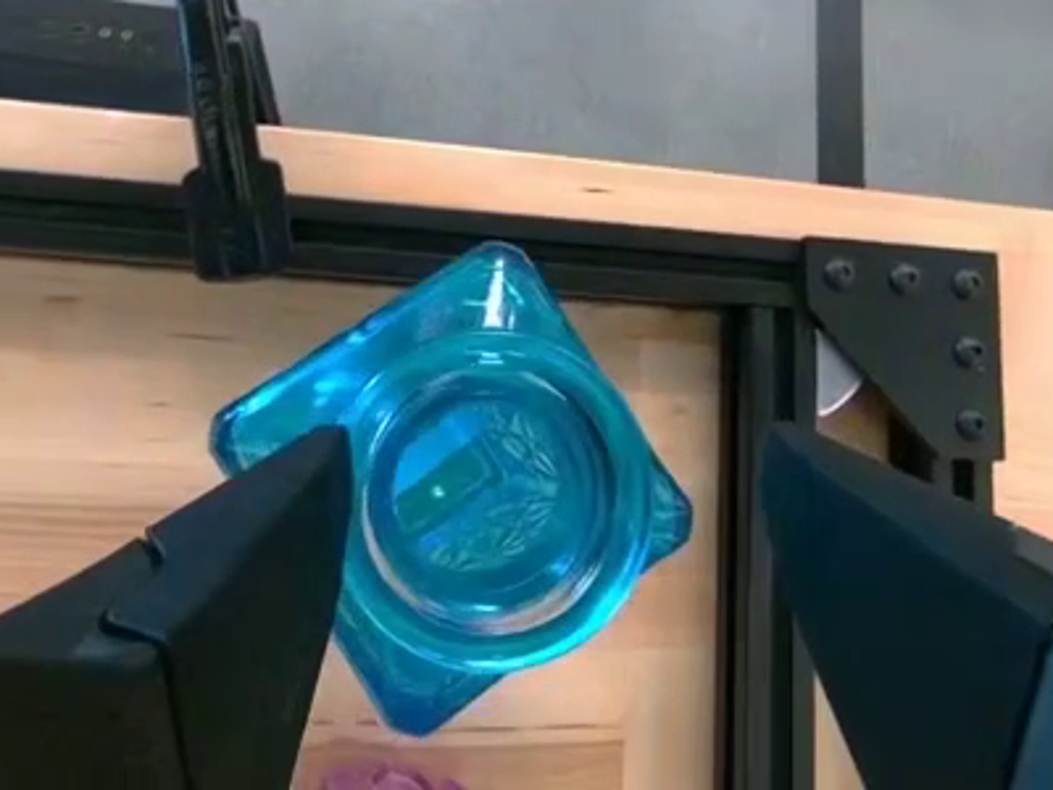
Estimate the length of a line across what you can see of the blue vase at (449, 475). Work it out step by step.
Physical size ≈ 5.9 cm
Endpoints: (354, 327), (564, 652)
Size in the image = √((564 − 354)² + (652 − 327)²) = 387 px
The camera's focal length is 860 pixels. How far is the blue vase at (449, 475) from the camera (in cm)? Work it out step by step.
Distance = focal length × physical size / size in the image = 860 × 5.9 / 387 = 13.1 cm
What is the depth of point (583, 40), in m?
1.21
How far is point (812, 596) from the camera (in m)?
0.09
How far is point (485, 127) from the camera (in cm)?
117.2
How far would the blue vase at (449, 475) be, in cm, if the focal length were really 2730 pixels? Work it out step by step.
Distance = focal length × physical size / size in the image = 2730 × 5.9 / 387 = 41.6 cm
